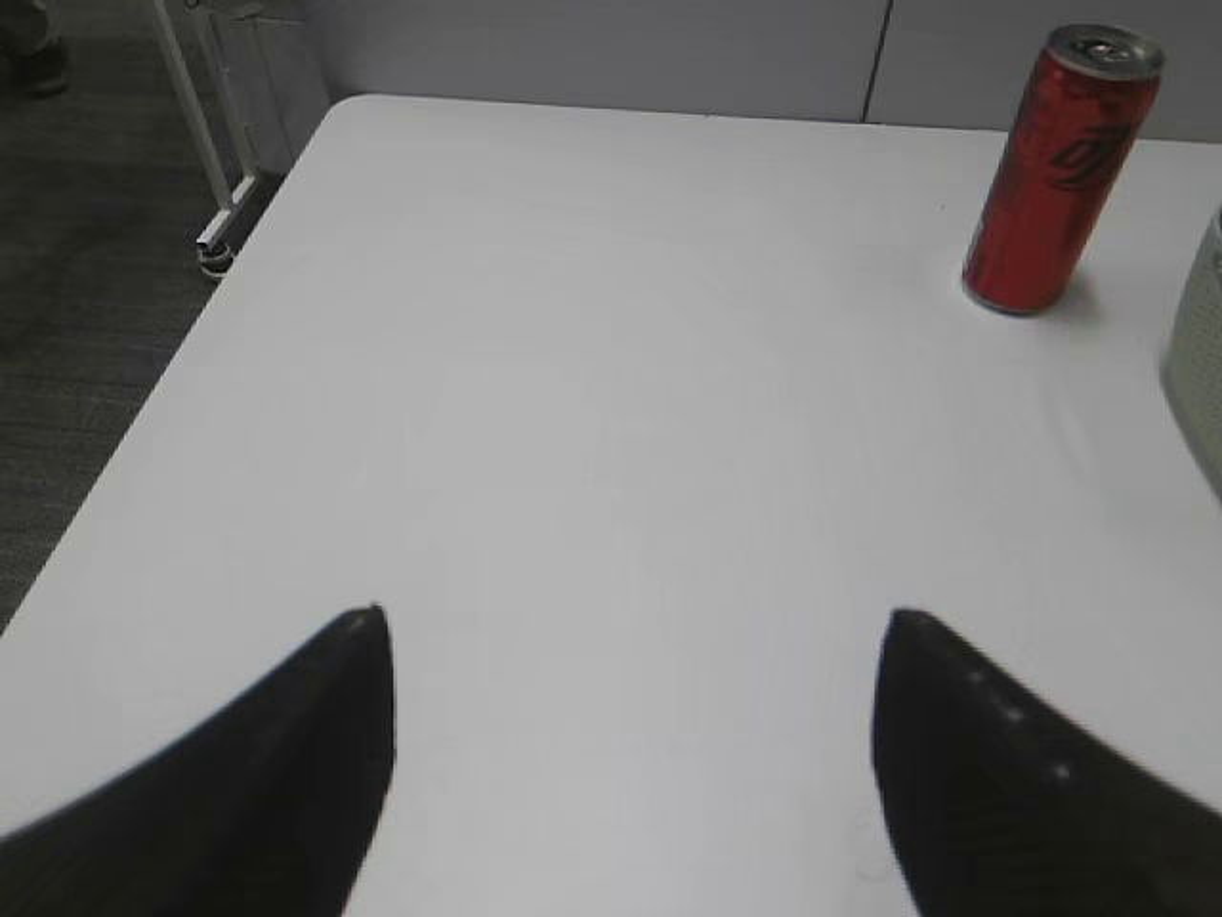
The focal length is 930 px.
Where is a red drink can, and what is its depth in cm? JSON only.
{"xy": [1093, 85], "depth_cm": 43.2}
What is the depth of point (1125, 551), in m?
0.426
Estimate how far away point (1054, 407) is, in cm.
48.6
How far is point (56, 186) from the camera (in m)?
1.834
